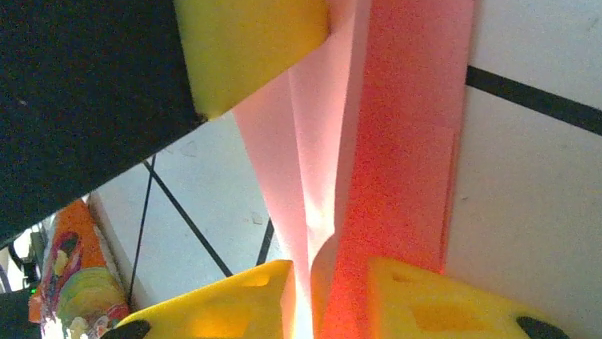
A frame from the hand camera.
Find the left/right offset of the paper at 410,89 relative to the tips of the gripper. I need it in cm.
Right 1.9cm.

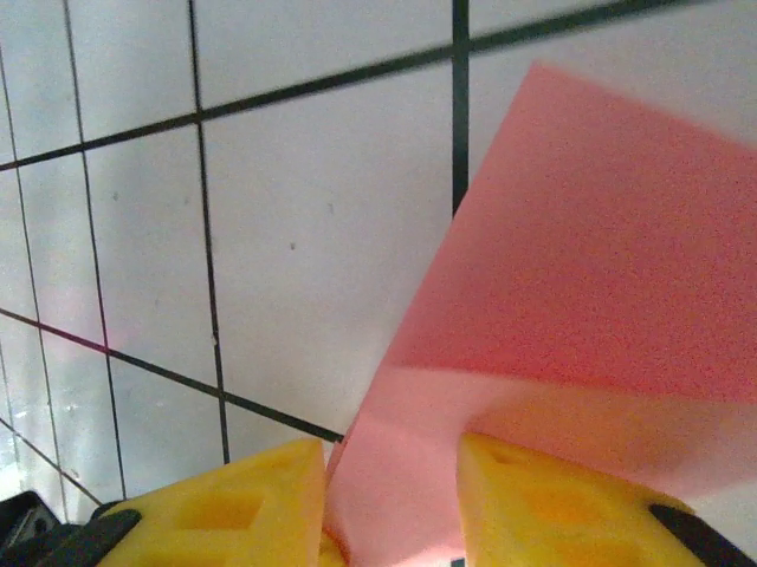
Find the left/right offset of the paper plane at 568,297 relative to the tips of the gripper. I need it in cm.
Right 3.4cm.

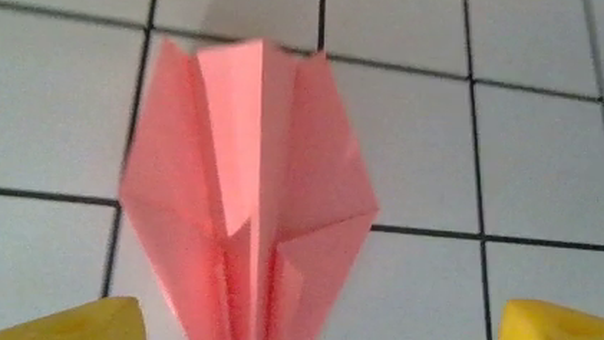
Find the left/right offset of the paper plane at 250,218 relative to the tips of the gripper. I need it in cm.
Left 3.0cm.

